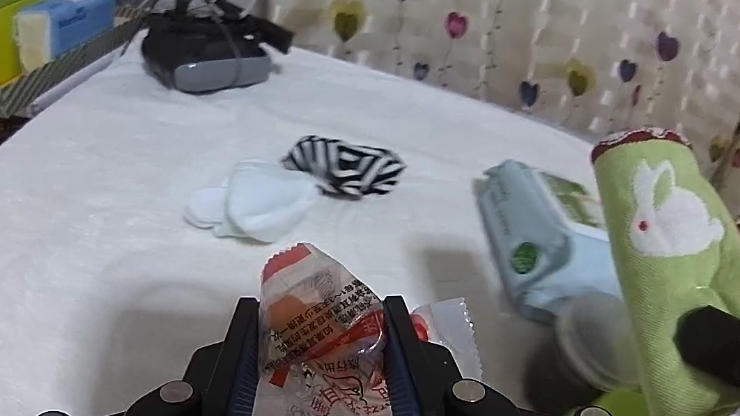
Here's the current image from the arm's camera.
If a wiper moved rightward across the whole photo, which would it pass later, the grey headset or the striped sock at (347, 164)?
The striped sock.
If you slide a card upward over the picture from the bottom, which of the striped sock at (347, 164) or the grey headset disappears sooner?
The striped sock.
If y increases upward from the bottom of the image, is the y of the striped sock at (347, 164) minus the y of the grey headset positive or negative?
Negative.
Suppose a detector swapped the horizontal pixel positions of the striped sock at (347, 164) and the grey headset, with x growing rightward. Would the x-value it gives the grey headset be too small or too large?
Too large.
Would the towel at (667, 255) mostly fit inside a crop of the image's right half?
Yes.
